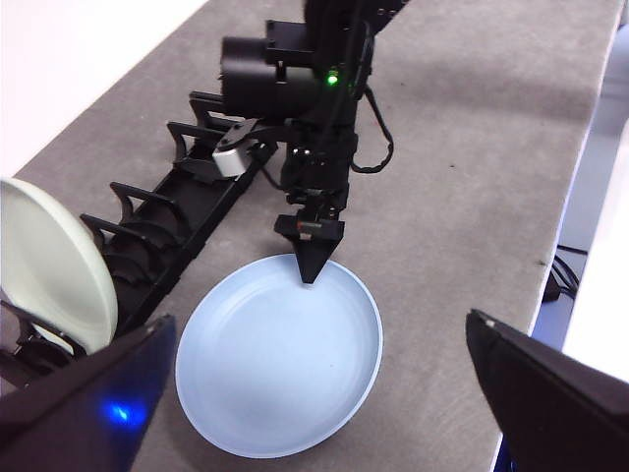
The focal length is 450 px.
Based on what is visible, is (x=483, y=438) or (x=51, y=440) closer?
(x=51, y=440)

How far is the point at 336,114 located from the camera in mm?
356

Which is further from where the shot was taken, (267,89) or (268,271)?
(268,271)

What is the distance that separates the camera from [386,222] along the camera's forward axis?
1.673 ft

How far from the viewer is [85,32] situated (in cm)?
77.1

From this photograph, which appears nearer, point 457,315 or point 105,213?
point 457,315

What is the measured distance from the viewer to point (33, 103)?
728mm

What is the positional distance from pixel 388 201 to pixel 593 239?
0.215 meters

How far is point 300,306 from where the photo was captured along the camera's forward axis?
46.3 cm

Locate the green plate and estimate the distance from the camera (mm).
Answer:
(49,260), 463 mm

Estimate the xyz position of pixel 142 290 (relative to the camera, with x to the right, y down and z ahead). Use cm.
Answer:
(-20.4, 6.1, 51.0)

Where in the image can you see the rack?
(188, 206)

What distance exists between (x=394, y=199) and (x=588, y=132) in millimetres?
243

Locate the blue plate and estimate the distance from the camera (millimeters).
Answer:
(276, 369), 432 millimeters

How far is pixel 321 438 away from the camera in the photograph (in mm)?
363

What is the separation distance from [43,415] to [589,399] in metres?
0.089

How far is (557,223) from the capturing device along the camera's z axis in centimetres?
46.5

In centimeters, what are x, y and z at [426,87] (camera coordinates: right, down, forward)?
(14.9, -21.5, 64.1)

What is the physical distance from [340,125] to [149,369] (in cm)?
30.0

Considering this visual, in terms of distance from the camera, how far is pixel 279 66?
13.55 inches
